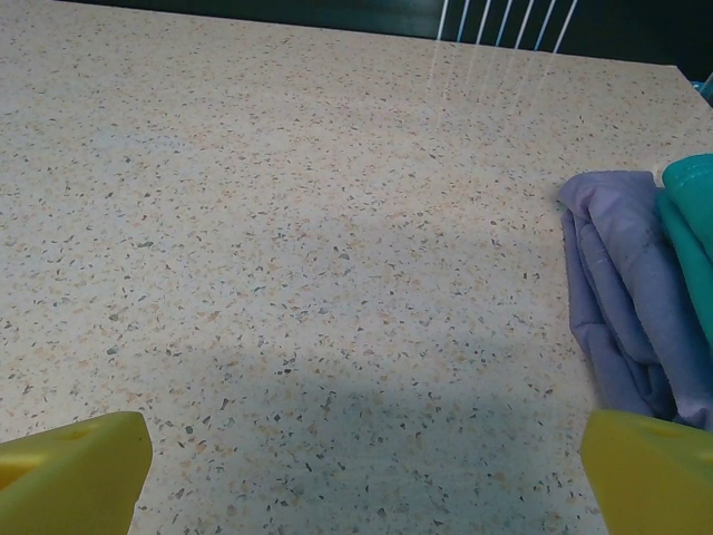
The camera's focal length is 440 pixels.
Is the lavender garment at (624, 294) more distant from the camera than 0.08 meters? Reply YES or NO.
YES.
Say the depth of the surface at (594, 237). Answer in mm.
216 millimeters.
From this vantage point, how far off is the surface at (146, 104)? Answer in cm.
30.1 centimeters.
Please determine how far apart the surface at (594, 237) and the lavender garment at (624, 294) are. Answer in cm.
4.0 centimeters.
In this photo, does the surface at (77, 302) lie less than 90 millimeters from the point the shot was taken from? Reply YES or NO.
NO.
